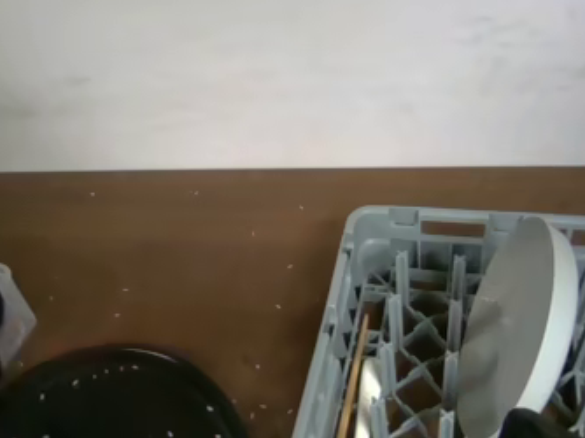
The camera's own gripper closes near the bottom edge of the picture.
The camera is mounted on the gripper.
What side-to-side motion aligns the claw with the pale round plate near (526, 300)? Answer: It comes to 23.1 cm right.
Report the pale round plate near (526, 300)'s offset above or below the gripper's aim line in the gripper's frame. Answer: You'd move 15.3 cm down.
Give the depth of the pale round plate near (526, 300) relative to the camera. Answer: 41.9 cm.
